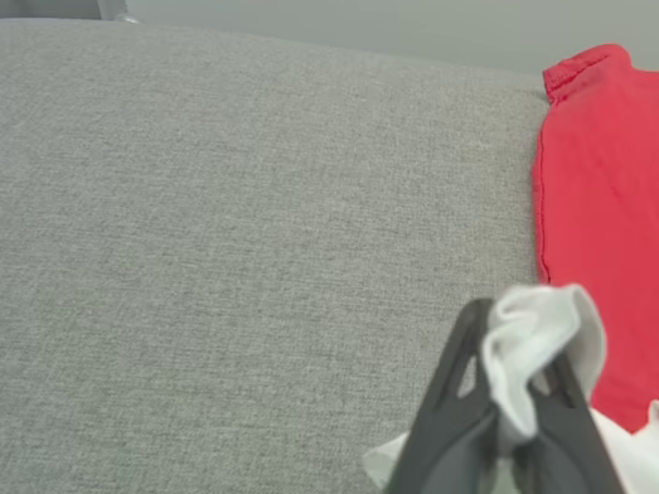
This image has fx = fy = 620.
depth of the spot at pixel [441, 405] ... 3.1 inches
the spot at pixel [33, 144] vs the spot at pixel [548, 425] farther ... the spot at pixel [33, 144]
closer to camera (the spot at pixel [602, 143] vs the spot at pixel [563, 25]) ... the spot at pixel [602, 143]
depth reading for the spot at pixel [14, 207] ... 11.1 inches
